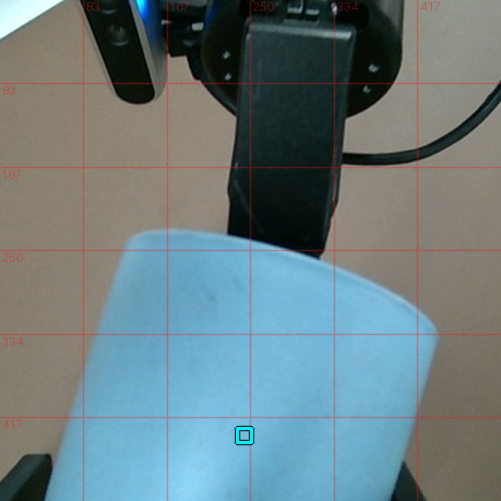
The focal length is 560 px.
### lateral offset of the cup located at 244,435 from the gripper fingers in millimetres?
right by 10mm

